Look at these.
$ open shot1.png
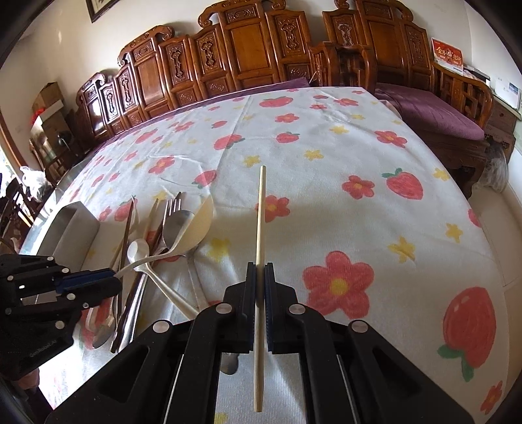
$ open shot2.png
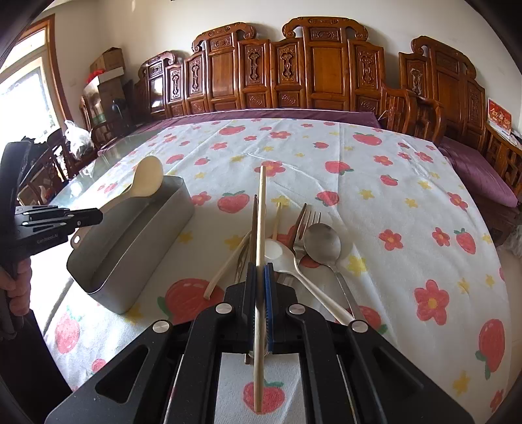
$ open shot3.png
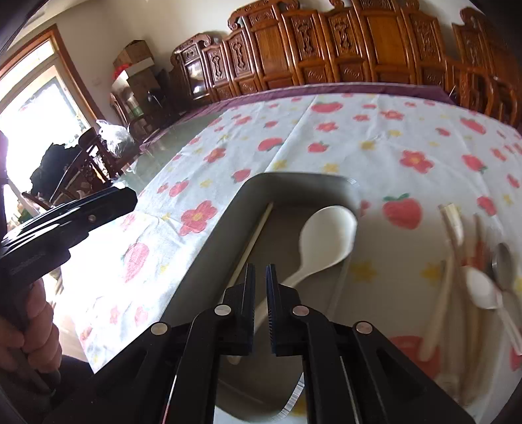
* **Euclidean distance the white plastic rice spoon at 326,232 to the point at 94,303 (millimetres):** 405
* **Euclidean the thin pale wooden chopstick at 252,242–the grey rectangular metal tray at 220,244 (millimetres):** 43
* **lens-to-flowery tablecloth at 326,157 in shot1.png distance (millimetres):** 237
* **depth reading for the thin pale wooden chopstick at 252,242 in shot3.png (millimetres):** 228
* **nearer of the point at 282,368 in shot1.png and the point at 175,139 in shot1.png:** point at 282,368 in shot1.png
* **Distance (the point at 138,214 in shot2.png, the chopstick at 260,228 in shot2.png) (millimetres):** 277
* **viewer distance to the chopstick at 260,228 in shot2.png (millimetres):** 148
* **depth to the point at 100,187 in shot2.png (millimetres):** 448
